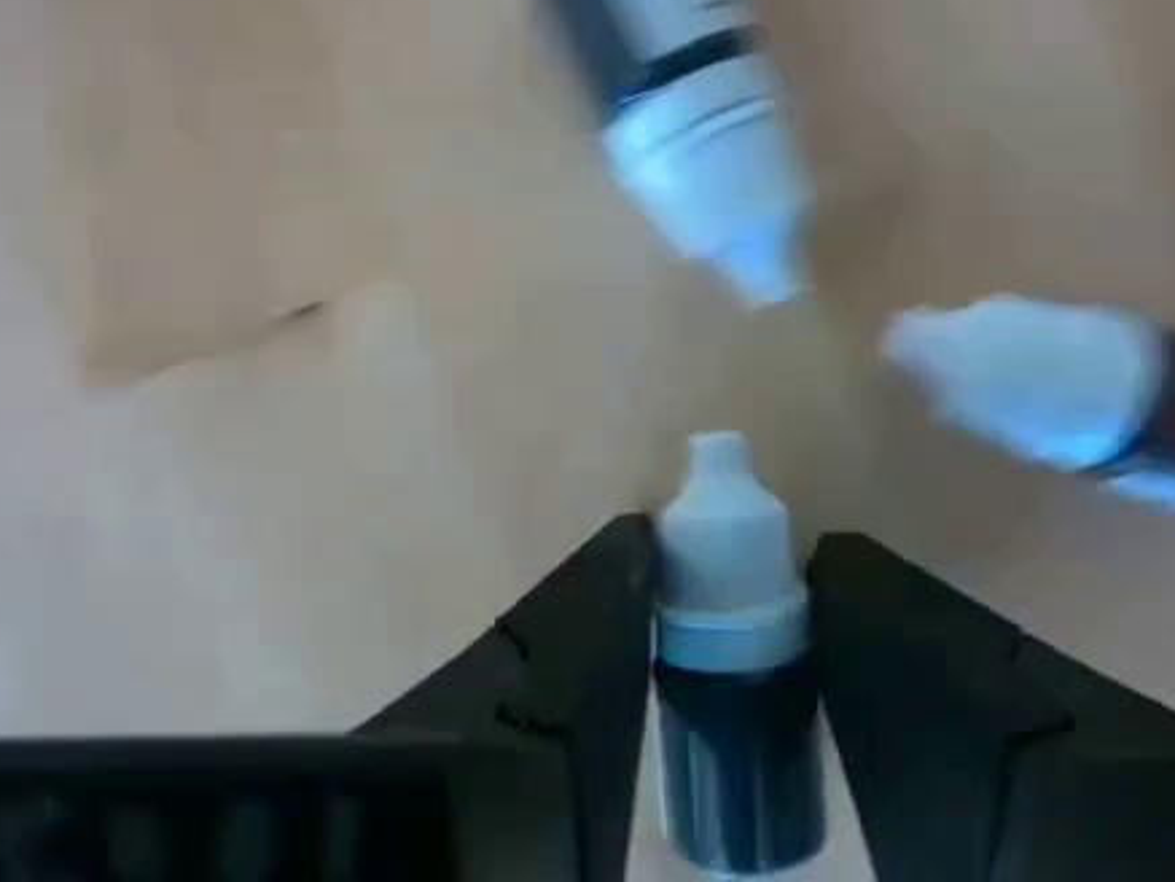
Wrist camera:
Give me the width of the white cap at pixel (1036, 369), please. (in metres) Format: JSON
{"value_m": 0.016}

I'm curious how long the white cap at pixel (1036, 369) is. (in metres) Format: JSON
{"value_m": 0.026}

